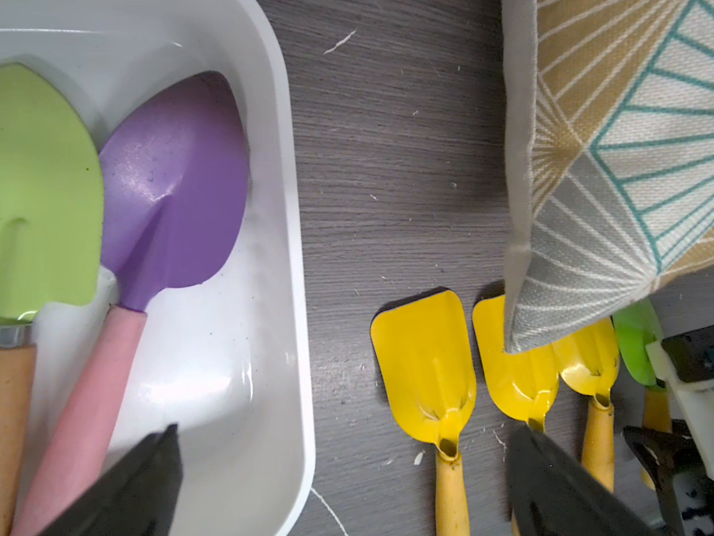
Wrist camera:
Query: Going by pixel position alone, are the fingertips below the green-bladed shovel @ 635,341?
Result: yes
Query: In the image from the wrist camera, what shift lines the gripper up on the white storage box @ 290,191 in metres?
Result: left: 0.018 m / up: 0.034 m
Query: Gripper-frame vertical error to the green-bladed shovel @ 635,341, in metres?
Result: down: 0.130 m
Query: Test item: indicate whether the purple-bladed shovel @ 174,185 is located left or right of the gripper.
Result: left
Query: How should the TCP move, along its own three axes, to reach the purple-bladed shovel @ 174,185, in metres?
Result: left: 0.075 m / up: 0.027 m / forward: 0.111 m
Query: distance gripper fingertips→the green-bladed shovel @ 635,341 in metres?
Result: about 0.342 m
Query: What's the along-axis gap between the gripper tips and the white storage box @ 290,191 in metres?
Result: about 0.085 m
